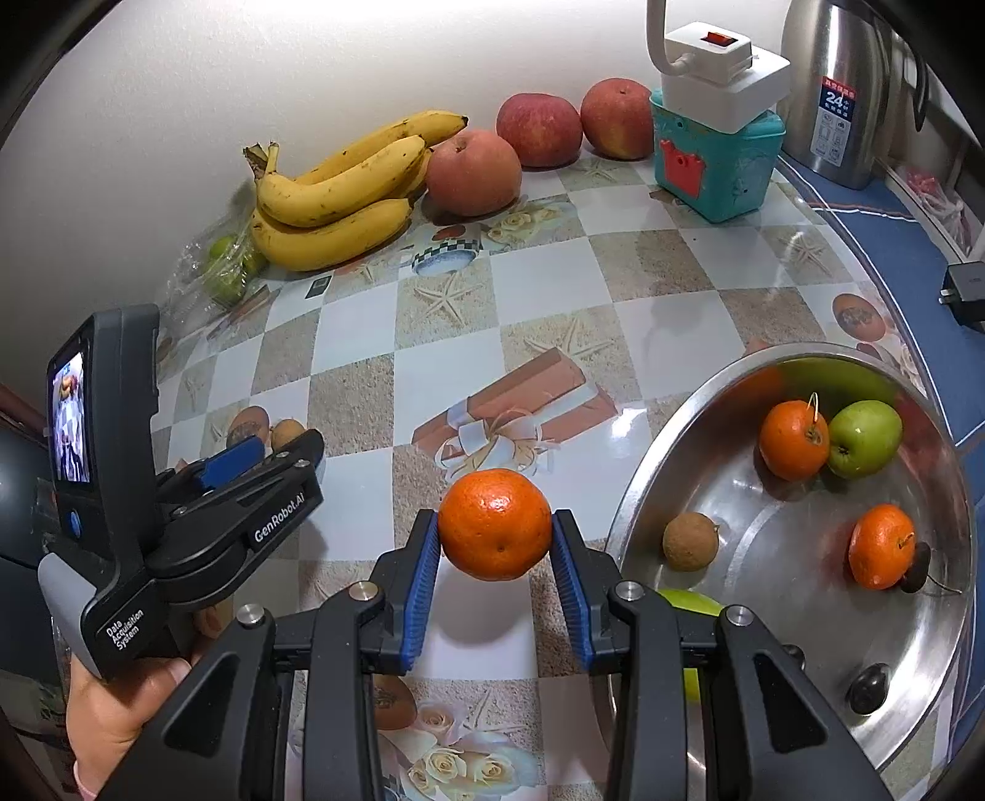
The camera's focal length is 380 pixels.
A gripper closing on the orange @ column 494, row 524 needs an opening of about 35mm.
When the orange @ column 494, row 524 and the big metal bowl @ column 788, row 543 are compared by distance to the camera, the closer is the orange.
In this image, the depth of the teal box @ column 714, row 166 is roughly 165mm.
